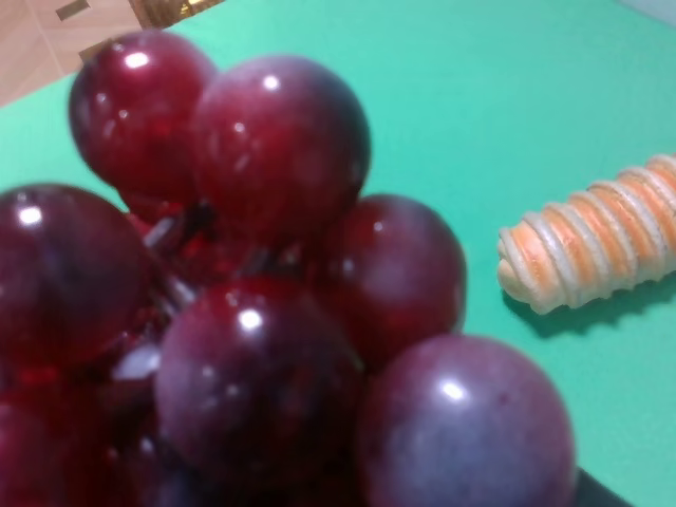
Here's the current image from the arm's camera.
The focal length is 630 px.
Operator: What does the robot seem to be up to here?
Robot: The camera is close to some grapes, perhaps to pick them up, but no gripping is visible so the task isn't certain.
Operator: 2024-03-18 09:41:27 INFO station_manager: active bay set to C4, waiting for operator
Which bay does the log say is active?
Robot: Bay C4
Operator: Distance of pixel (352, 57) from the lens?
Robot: 53.4 cm or so.
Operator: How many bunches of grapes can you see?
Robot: There is one bunch of grapes.
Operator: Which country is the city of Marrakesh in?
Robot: Marrakesh is in Morocco.
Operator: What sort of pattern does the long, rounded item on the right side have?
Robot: It has raised, pale bands wrapped around an orange body, giving it a striped look.
